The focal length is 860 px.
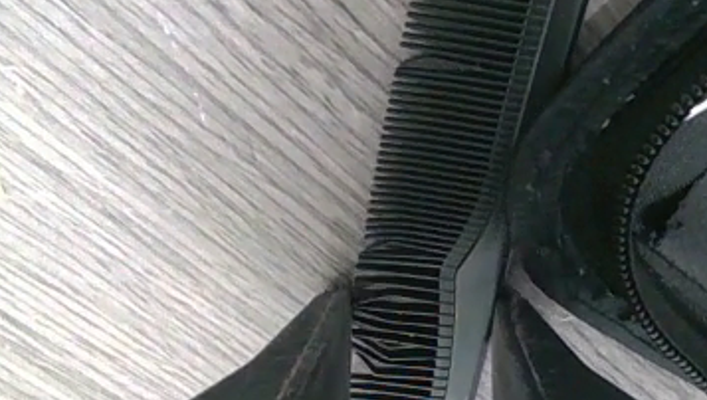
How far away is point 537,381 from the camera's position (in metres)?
0.098

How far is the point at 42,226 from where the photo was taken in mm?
146

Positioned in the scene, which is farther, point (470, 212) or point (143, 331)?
point (143, 331)

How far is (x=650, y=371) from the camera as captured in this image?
0.154m

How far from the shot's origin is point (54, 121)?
0.133 meters

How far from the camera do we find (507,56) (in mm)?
116

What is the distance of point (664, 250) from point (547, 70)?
0.104 ft

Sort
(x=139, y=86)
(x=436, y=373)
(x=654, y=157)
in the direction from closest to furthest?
(x=654, y=157) < (x=139, y=86) < (x=436, y=373)

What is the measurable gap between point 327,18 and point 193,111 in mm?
26

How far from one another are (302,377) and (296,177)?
4.2 cm

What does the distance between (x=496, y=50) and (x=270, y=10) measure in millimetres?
31

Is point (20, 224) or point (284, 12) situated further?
point (20, 224)

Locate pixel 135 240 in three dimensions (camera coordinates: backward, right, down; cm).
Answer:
(-14.6, -3.6, 0.7)

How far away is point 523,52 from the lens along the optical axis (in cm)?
11.5

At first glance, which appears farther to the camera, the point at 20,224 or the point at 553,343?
the point at 20,224

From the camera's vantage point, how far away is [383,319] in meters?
0.146

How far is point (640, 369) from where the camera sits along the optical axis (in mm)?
154

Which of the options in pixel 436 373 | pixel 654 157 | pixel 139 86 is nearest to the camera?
pixel 654 157

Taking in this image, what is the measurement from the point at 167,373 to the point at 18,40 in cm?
6.9

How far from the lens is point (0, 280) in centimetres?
15.5

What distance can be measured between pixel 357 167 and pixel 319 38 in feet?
0.073

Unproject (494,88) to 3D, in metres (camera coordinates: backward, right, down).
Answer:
(-0.119, 0.020, -0.016)

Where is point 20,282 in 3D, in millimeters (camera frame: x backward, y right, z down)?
(-154, -57, 14)
